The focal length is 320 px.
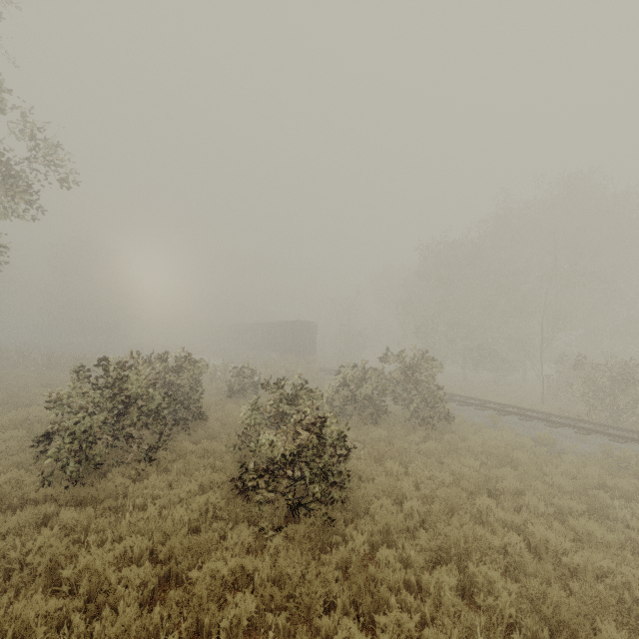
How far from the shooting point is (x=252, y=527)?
5.57 m

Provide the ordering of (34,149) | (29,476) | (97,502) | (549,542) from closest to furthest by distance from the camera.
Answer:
(549,542) < (97,502) < (29,476) < (34,149)

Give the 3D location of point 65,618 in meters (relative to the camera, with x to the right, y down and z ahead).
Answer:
(-3.19, 3.75, 4.01)

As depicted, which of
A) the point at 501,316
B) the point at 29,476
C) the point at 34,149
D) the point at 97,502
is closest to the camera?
the point at 97,502

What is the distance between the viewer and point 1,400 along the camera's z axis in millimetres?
13648

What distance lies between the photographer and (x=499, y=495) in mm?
8273

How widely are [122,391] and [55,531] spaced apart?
3435 mm

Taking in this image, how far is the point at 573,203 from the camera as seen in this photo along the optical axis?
26.3 m

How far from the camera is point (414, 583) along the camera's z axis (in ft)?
16.2

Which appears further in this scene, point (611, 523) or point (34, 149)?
point (34, 149)

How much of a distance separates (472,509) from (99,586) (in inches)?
274

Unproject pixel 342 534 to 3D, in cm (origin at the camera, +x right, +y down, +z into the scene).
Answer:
(45, 410, 609)

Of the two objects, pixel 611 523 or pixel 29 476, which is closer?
pixel 611 523

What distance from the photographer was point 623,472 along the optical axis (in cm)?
959

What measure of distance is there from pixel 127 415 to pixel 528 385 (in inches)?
1275

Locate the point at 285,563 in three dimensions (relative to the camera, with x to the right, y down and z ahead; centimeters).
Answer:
(-53, 375, 491)

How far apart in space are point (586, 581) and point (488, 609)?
5.92ft

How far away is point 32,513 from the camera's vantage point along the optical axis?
5.86m

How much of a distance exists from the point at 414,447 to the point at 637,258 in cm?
3274

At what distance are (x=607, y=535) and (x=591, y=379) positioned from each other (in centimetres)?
1313

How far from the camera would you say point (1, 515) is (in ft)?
19.6

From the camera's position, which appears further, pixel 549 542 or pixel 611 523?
pixel 611 523
